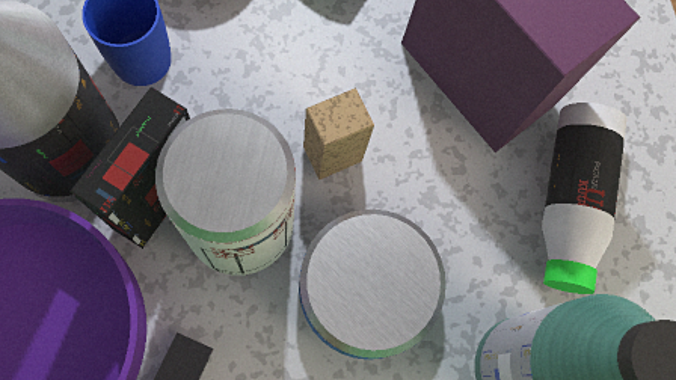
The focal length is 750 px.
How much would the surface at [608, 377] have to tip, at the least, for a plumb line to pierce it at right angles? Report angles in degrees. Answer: 64
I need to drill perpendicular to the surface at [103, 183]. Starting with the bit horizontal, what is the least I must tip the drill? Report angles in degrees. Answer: 90
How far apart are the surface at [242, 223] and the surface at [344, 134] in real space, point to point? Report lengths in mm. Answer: 92
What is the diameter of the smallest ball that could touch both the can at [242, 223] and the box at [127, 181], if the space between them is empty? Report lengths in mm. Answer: 8
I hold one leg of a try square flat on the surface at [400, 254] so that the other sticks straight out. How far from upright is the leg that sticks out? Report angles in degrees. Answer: 0
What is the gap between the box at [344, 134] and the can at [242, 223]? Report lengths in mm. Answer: 23
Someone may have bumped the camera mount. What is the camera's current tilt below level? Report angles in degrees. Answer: 76
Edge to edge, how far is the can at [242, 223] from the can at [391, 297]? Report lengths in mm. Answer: 13
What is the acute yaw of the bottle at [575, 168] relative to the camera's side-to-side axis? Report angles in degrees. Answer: 76
